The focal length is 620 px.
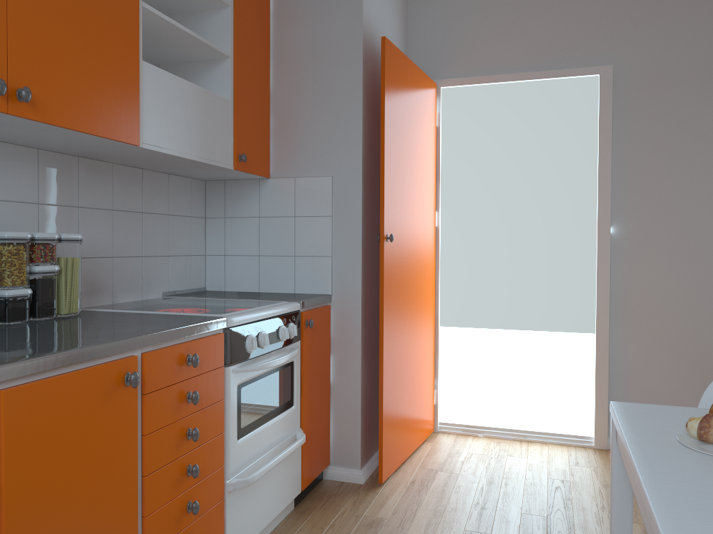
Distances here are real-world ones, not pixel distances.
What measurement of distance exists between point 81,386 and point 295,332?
1.12 meters

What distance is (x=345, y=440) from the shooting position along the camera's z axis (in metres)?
2.86

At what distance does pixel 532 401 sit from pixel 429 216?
6128 mm

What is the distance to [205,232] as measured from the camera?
3.08 meters

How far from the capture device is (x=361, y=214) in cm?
282

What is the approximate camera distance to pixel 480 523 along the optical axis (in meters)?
2.42

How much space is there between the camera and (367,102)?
289cm

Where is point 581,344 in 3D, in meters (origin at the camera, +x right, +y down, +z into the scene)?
(5.46, 1.89, 13.81)

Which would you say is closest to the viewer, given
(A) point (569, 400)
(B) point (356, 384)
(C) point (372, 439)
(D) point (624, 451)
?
(D) point (624, 451)

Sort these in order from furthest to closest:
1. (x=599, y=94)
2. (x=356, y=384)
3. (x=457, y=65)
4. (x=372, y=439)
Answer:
(x=457, y=65) > (x=599, y=94) > (x=372, y=439) > (x=356, y=384)

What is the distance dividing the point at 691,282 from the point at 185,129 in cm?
264

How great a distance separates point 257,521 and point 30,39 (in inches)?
65.9

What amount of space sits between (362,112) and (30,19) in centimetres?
152

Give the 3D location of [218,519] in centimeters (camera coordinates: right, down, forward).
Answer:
(-37, 80, 191)

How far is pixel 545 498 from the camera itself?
2.66 meters

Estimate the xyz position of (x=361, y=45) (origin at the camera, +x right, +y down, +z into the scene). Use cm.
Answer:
(10, -98, 280)

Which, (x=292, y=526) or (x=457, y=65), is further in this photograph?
(x=457, y=65)

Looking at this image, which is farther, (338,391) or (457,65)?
(457,65)

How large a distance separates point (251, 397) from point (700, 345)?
243 cm

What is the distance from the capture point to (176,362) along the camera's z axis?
1.68 meters

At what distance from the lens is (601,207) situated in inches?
130

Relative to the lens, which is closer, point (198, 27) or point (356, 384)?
point (198, 27)

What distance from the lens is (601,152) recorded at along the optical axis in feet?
10.8
